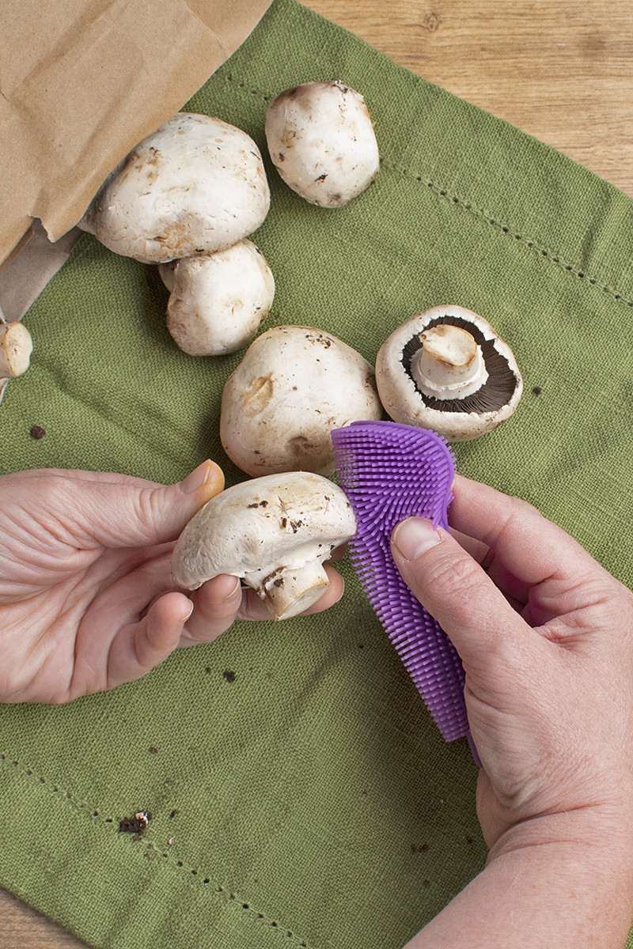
Report the depth value at the mushroom stem at x=448, y=362. about 37.1 centimeters
what depth is the upside-down mushroom at x=448, y=373 at about 37.9 centimeters
For this image, is the camera closer to the mushroom cap at x=181, y=191 or not, when compared with the spot at pixel x=472, y=95? Reply YES or NO. YES
How far is it from the spot at pixel x=36, y=281 over to the upside-down mushroom at x=448, y=373? about 17.8 centimeters
Depth of the spot at pixel x=471, y=213 from the viewer? about 43.8 centimeters
